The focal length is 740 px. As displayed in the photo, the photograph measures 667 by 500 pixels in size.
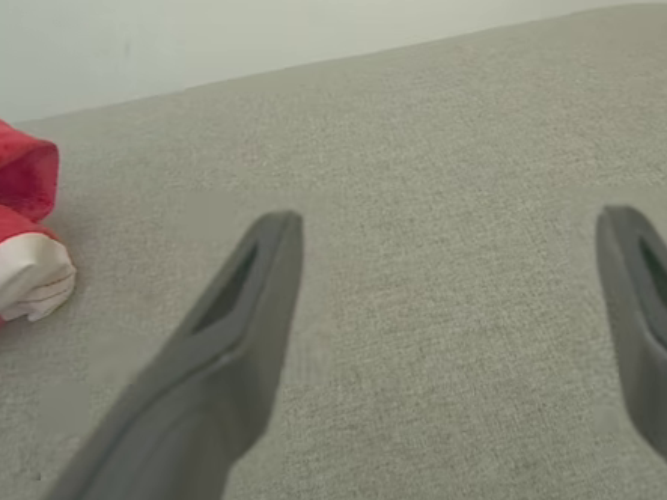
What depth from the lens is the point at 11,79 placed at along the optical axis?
72.0cm

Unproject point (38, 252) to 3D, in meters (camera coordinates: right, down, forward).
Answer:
(-0.109, 0.000, 0.303)

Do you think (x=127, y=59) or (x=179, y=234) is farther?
(x=127, y=59)

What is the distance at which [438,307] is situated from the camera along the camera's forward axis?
0.930ft

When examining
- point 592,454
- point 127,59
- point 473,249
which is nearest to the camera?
point 592,454

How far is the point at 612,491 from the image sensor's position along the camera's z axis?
0.21 m

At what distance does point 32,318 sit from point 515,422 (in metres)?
0.20

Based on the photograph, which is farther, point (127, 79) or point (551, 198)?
point (127, 79)

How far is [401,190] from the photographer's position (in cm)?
35.1

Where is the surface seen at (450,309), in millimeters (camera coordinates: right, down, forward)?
(45, 23, 282)

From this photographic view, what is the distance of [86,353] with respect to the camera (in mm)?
305

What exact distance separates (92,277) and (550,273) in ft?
0.64

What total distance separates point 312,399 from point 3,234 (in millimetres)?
132

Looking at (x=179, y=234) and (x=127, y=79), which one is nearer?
(x=179, y=234)

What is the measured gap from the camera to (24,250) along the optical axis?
29.8 cm

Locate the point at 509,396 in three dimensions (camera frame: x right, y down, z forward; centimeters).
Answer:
(5.9, 5.0, 24.8)

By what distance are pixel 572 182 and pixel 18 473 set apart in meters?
0.24

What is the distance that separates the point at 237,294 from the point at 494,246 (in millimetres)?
220

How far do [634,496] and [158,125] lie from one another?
0.36 m

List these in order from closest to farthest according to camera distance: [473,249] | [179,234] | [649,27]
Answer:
[473,249]
[179,234]
[649,27]

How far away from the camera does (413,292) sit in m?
0.29

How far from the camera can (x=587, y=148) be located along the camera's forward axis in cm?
35.0

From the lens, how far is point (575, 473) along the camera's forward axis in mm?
222
